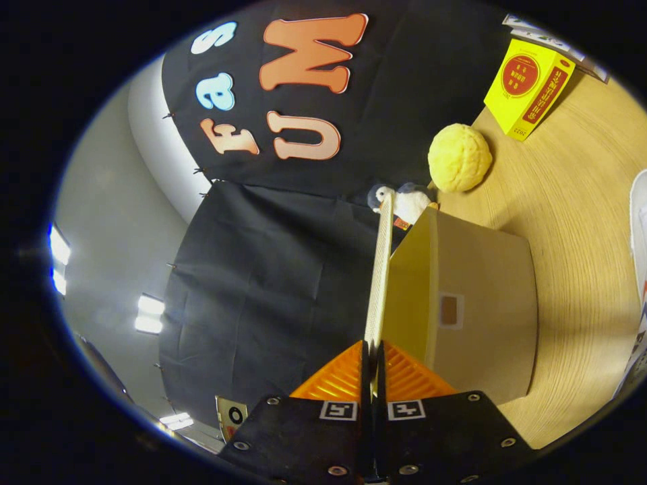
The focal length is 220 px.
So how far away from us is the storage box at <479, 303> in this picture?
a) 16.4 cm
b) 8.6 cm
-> a
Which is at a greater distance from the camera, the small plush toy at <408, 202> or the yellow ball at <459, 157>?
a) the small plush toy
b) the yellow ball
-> a
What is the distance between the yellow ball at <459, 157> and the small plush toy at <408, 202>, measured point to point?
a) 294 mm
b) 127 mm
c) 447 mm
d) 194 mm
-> a
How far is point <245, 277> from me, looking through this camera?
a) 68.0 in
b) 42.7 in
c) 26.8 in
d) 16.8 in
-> b
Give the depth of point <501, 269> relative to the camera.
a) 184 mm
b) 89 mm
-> a
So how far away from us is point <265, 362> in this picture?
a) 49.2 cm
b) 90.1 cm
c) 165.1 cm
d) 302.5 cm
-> b
